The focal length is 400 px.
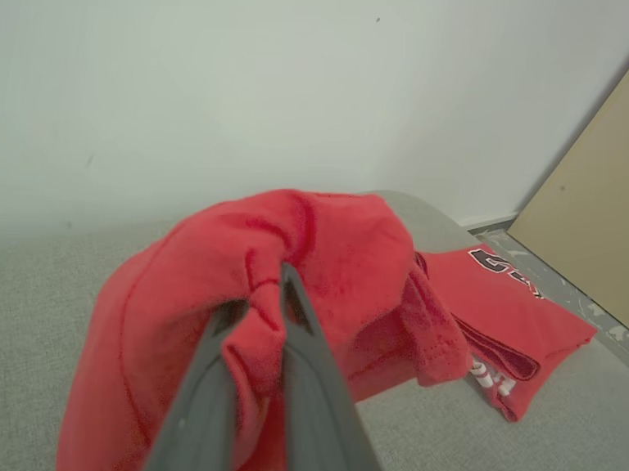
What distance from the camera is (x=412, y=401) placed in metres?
0.318

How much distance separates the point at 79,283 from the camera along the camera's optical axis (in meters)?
0.305

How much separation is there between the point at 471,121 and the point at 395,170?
199 millimetres

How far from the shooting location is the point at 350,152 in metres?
0.738

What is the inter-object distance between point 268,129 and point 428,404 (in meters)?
0.432

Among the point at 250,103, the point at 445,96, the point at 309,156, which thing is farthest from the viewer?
the point at 445,96

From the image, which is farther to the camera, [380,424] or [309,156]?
[309,156]

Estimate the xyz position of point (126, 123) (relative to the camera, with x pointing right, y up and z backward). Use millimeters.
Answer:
(-226, 137, -460)

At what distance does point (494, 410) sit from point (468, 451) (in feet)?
0.185

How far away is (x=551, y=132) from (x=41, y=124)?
120.6 centimetres

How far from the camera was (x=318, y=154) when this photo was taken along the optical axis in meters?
0.690

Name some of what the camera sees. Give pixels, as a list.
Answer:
- red cloth (337,257)

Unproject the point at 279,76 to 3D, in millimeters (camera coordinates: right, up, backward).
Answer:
(-48, 218, -555)

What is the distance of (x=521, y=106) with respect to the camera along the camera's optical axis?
0.985 m

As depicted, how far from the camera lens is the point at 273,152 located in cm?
62.7

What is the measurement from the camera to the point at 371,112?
2.322ft

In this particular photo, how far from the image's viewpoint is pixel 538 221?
51.99 inches

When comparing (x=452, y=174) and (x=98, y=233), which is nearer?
(x=98, y=233)
